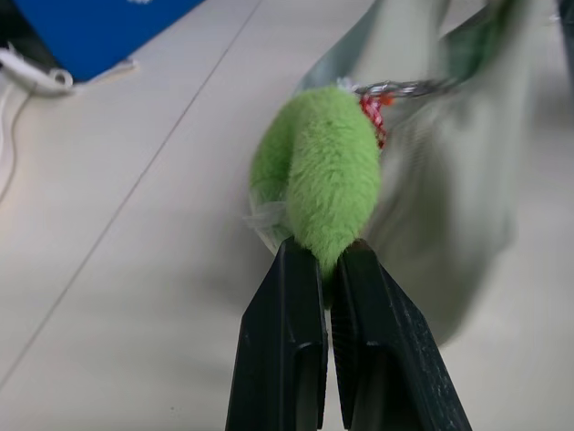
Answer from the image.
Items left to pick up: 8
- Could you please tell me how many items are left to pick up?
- 8 items
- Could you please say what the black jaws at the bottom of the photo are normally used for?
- They are normally used for gripping and holding objects.
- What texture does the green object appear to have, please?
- Soft and fuzzy
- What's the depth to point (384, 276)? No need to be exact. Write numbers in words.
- seven centimetres
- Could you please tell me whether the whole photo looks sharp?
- No, parts of it are blurred, especially the pale fabric-like item on the right.
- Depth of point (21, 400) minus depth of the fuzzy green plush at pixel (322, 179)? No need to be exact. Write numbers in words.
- fifteen centimetres
